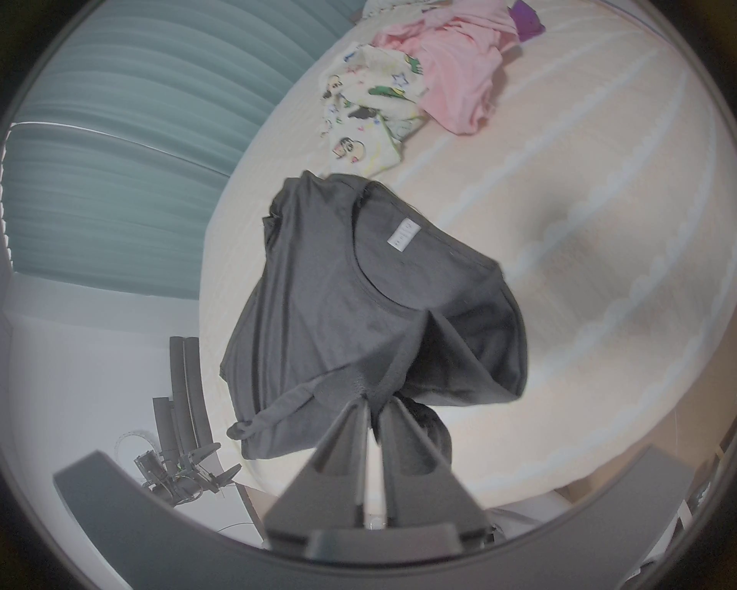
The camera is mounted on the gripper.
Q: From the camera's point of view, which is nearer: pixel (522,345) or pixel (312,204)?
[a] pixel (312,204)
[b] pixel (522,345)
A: b
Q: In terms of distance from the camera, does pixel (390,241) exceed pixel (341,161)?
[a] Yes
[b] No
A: b
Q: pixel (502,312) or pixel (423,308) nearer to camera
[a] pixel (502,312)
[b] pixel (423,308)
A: a
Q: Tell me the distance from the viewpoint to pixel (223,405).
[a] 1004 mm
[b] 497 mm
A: b
